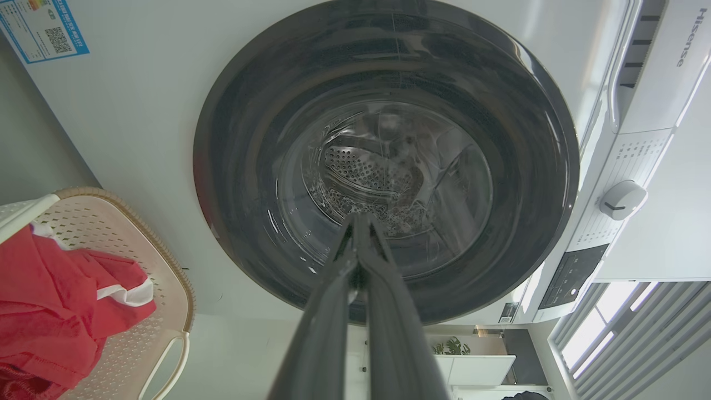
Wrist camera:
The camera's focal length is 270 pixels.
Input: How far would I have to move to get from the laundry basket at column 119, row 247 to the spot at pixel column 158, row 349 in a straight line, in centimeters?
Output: Approx. 18.8 cm.
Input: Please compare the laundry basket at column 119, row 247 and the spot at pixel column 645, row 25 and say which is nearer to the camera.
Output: The spot at pixel column 645, row 25.
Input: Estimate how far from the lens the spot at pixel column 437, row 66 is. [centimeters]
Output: Approx. 26.4 cm.
